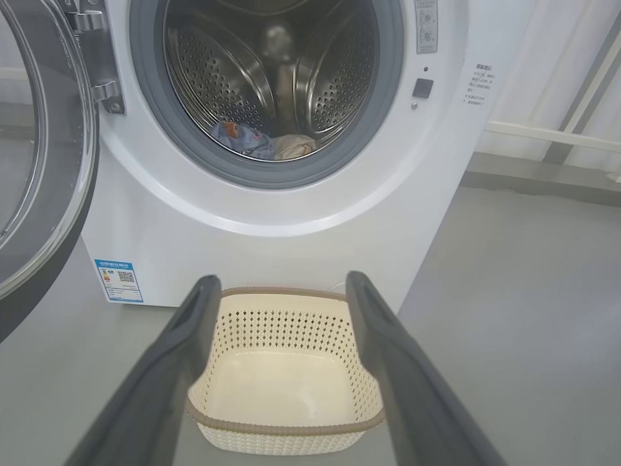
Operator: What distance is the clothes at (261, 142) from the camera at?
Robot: Maybe 21.5 inches.
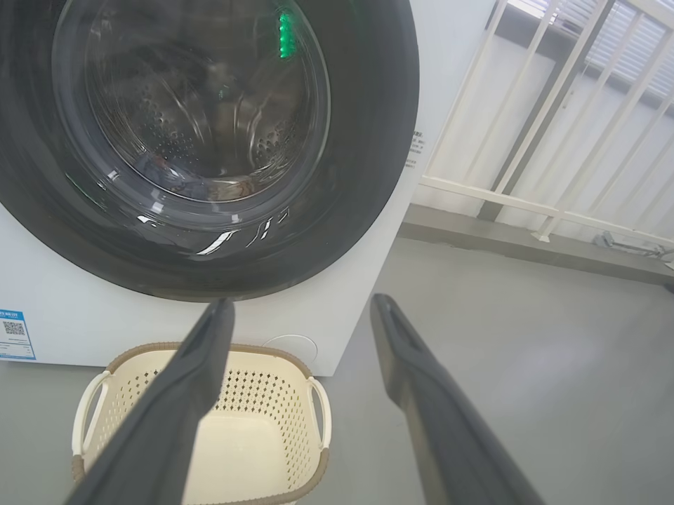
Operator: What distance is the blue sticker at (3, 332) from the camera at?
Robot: Maybe 17.8 inches.
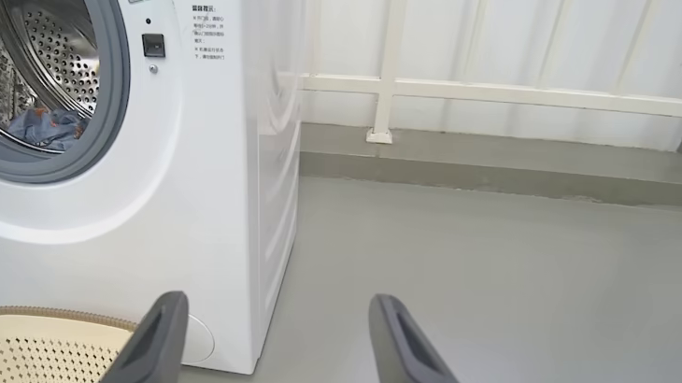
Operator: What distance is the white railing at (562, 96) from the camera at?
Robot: Maybe 51.2 inches.
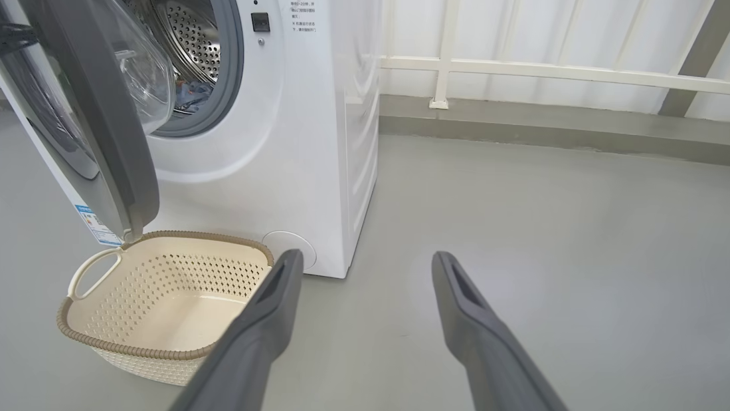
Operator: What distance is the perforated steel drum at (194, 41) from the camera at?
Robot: Maybe 27.9 inches.
